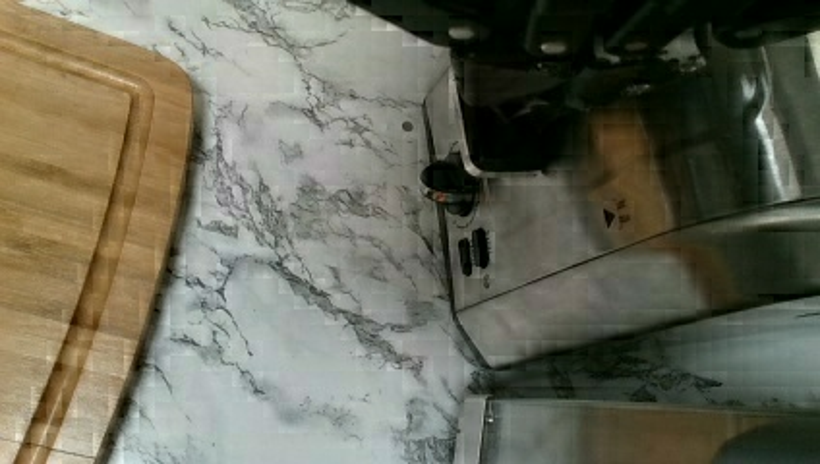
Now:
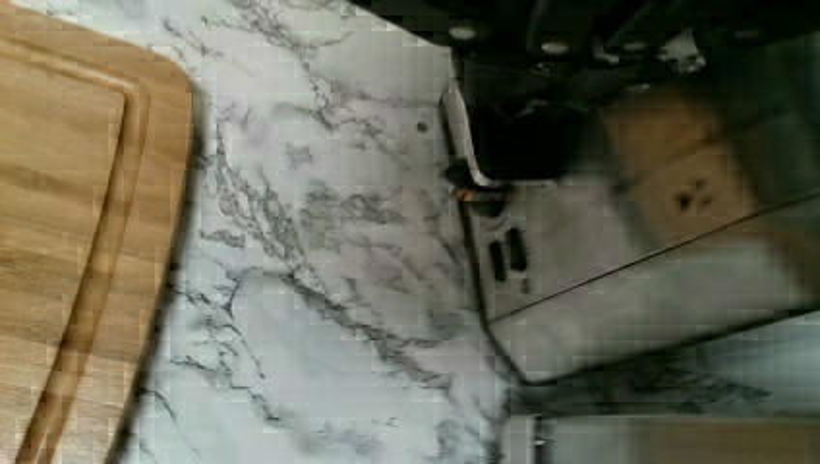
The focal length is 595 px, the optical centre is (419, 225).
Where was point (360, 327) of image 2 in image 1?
[341, 312]
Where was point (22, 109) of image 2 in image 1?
[37, 107]
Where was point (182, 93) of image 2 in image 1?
[183, 93]
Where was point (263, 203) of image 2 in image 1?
[257, 196]
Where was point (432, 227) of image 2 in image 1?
[412, 221]
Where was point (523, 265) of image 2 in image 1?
[485, 263]
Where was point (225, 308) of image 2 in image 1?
[218, 292]
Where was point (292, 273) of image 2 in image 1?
[281, 261]
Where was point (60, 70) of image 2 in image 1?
[72, 71]
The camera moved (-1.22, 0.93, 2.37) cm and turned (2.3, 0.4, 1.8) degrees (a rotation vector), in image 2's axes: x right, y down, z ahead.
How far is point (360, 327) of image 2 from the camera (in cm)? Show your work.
Same point in image 1: (341, 312)
Lens distortion: small
Without the rotation = (341, 312) rotated by (-2.3, -0.4, -1.8) degrees = (339, 339)
Parallax in x = 339 - 360 = -21 px
Pixels from centre = 339 - 419 = -80 px
Depth = (focal length · move right - pixels from centre · move ahead) / parallax = (595 · (-1.22) - (-80) · 2.37) / (-21) = (-725.9 - (-189.6)) / (-21) = -536.3 / (-21) = 25.5 cm
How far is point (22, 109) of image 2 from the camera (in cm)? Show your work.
Same point in image 1: (37, 107)
Lens distortion: small
Without the rotation = (37, 107) rotated by (-2.3, -0.4, -1.8) degrees = (31, 143)
Parallax in y = 143 - 109 = 34 px
Pixels from centre = 143 - 225 = -82 px
Depth = (focal length · move down - pixels from centre · move ahead) / parallax = (595 · 0.93 - (-82) · 2.37) / 34 = (553.35 - (-194.34)) / 34 = 747.69 / 34 = 22.0 cm
